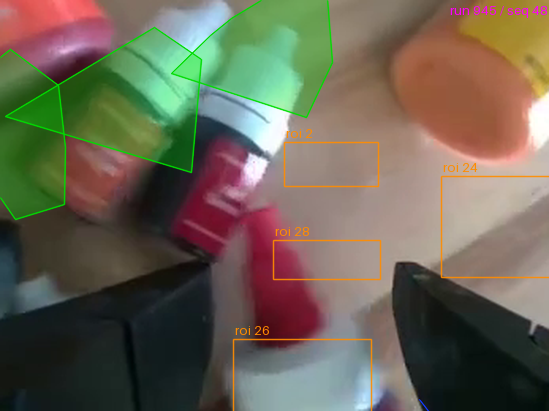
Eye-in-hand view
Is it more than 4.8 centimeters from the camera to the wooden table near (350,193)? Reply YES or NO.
YES.

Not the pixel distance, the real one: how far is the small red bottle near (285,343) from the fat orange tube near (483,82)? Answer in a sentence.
The Euclidean distance from the small red bottle near (285,343) to the fat orange tube near (483,82) measures 6.1 centimeters.

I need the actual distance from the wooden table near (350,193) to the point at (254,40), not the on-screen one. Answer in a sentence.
distance from the wooden table near (350,193) to the point at (254,40) is roughly 4.0 centimeters

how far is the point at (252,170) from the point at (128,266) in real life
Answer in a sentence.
From the point at (128,266) to the point at (252,170) it is 3.2 centimeters.

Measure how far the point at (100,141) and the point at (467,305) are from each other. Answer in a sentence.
The distance of the point at (100,141) from the point at (467,305) is about 6.4 centimeters.

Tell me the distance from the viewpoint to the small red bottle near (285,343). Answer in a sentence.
In camera coordinates, the small red bottle near (285,343) has a depth of 9.3 centimeters.

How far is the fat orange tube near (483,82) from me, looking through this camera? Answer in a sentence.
The fat orange tube near (483,82) lies at roughly 9.7 centimeters from the camera.

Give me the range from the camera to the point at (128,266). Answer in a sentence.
The point at (128,266) sits 10.0 centimeters from the camera.

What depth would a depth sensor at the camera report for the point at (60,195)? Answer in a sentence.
The point at (60,195) sits 8.0 centimeters from the camera.

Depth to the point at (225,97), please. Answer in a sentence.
The depth at the point at (225,97) is 9.1 centimeters.

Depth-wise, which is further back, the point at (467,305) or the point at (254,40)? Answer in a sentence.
Comparing the point at (254,40) and the point at (467,305), the more distant object is the point at (254,40).

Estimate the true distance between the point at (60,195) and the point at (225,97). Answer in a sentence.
The vector from the point at (60,195) to the point at (225,97) has a length of 3.3 centimeters.

